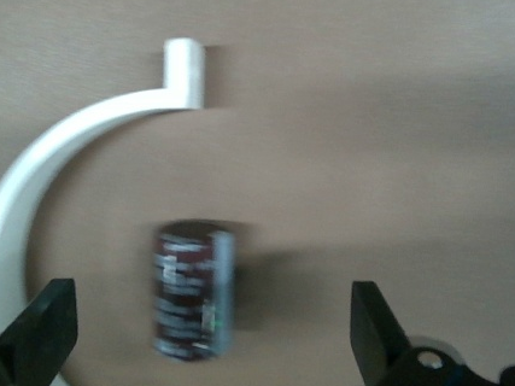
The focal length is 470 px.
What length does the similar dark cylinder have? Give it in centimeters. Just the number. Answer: 5.1
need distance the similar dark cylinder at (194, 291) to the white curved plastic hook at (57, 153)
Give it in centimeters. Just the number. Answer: 7.3
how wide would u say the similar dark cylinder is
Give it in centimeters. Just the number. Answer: 2.9
